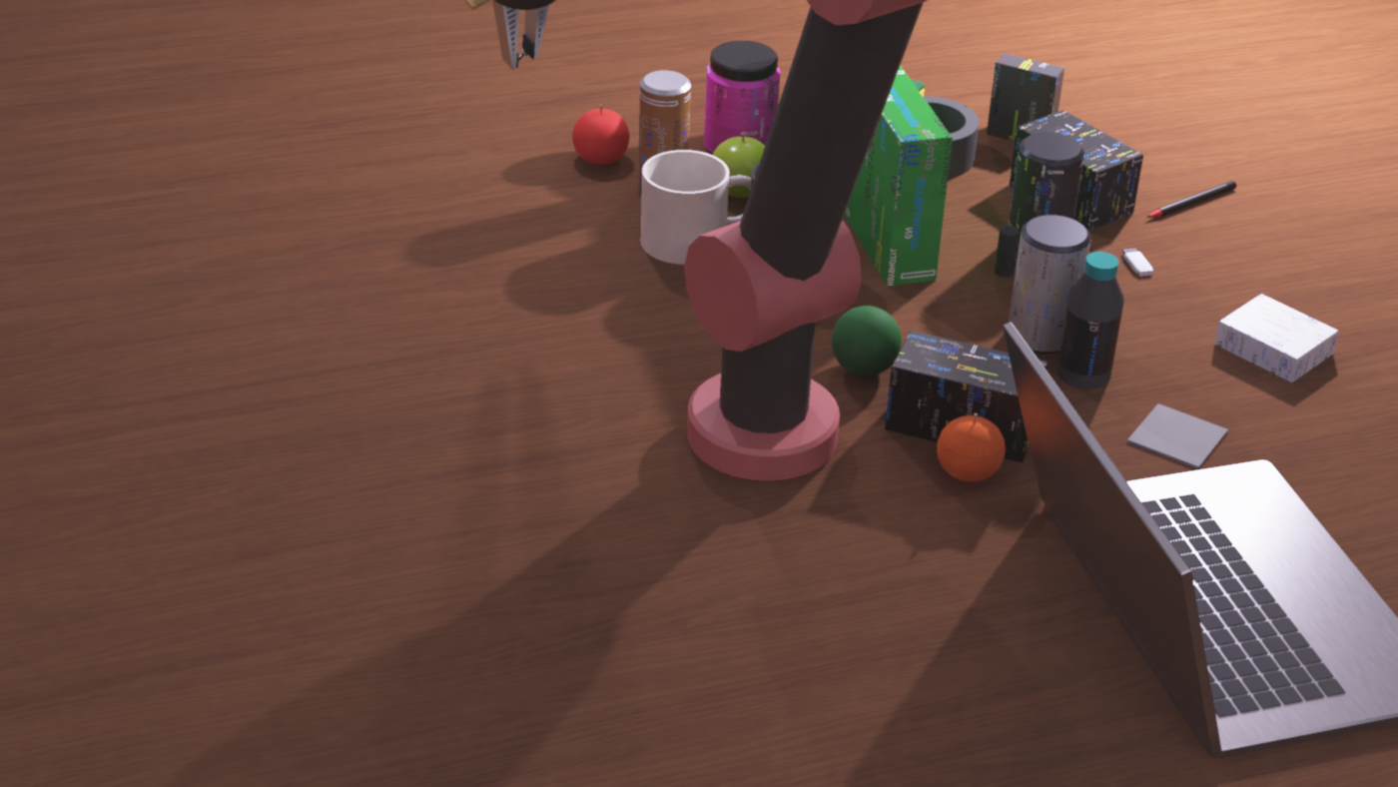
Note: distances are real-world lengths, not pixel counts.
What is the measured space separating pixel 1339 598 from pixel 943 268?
59.4 centimetres

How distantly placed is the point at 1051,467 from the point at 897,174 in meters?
0.429

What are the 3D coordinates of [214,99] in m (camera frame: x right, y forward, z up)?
(-0.553, 2.501, 0.335)

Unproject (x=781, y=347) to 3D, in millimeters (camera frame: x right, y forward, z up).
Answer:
(71, 1902, 40)

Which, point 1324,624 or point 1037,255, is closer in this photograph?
point 1324,624

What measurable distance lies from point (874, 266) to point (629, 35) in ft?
1.896

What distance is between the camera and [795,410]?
195.3 cm

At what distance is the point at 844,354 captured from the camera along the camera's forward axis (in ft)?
6.769

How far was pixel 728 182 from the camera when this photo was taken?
2.234 m

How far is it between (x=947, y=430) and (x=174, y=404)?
0.707 meters

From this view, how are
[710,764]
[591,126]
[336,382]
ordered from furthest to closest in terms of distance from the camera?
1. [591,126]
2. [336,382]
3. [710,764]

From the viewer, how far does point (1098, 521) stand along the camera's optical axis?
1.748m

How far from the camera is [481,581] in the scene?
1830 millimetres

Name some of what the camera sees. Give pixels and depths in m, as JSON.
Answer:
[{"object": "box", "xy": [954, 391], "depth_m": 1.974}, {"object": "plug", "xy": [1137, 262], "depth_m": 2.268}]

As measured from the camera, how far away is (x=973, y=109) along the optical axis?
2546 millimetres

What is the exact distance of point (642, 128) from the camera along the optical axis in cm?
230.6

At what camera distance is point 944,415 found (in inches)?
78.45

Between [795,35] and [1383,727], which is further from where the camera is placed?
[795,35]
